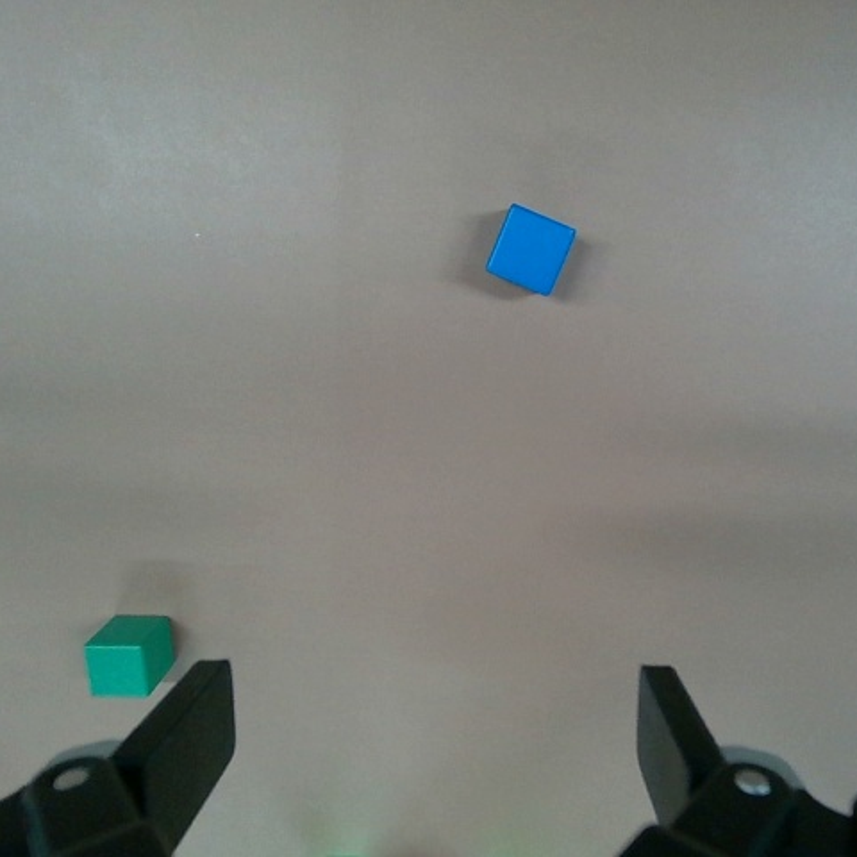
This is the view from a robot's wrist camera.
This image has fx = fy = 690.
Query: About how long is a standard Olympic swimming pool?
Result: 50 metres
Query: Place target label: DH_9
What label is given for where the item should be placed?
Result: The label given for the place target is DH_9.
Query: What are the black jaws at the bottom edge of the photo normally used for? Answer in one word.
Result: Gripping
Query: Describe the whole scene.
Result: Two small cubes, one blue and one green, rest on a plain grey surface. The blue one is toward the top and the green one is at the lower left. The black jaws of a gripper reach in from the two bottom corners.
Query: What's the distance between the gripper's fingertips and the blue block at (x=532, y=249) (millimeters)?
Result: 374
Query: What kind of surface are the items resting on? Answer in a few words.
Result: A plain, smooth greyish surface
